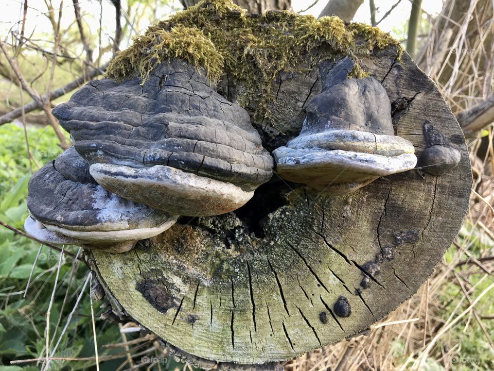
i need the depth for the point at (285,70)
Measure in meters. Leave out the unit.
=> 0.409
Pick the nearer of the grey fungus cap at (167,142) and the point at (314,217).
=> grey fungus cap at (167,142)
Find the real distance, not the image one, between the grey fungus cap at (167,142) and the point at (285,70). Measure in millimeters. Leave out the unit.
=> 182
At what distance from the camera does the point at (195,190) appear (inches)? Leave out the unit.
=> 11.3
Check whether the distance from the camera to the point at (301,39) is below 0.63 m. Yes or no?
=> Yes
